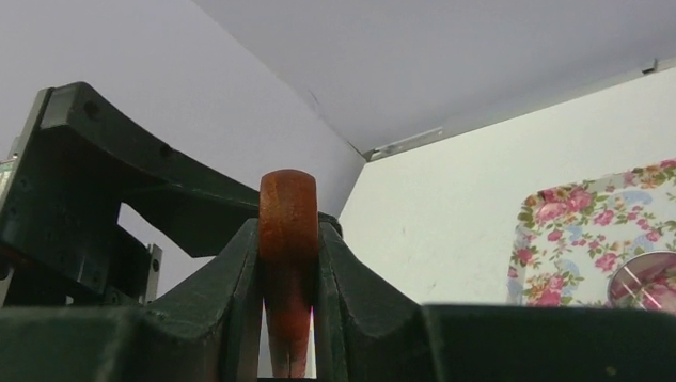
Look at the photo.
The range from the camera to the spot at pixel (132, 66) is 0.73 m.
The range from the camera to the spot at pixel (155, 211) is 0.18 m.
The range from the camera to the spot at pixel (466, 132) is 0.77 m.
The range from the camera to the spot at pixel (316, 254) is 0.11 m.
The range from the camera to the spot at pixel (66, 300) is 0.15 m.
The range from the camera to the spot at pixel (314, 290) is 0.11 m.
